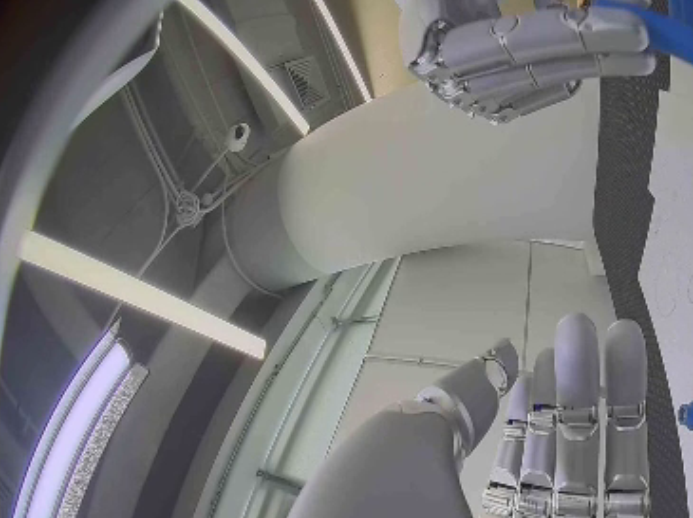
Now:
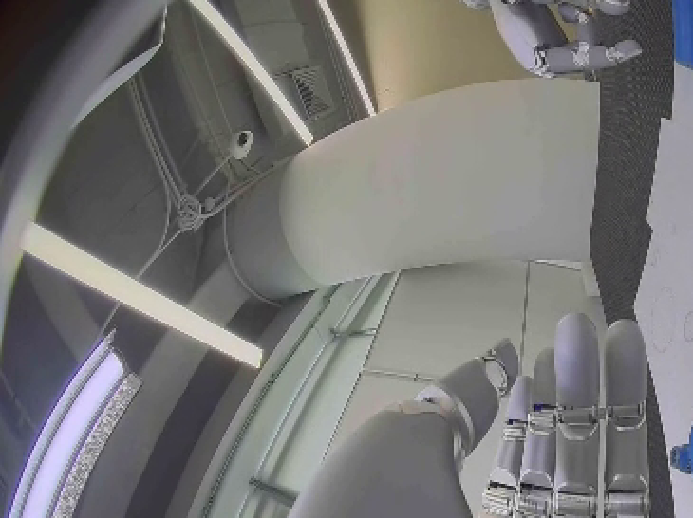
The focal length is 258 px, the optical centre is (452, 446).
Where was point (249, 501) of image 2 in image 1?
[257, 493]
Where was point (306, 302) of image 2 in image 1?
[308, 292]
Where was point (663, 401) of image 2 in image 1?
[669, 363]
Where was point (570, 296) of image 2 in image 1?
[574, 274]
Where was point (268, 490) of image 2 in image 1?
[275, 481]
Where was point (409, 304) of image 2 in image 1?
[411, 289]
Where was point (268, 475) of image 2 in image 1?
[275, 465]
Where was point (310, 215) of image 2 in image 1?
[309, 204]
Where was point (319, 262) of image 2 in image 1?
[320, 251]
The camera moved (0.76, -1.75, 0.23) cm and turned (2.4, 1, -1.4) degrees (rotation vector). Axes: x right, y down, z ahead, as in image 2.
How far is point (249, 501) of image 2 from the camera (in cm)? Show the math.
In image 1: (257, 493)
Lens distortion: too large to triangulate
Depth by eye ≈ 133.9 cm
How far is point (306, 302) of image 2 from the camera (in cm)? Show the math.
In image 1: (308, 292)
Lens distortion: too large to triangulate
Depth by eye ≈ 162.7 cm
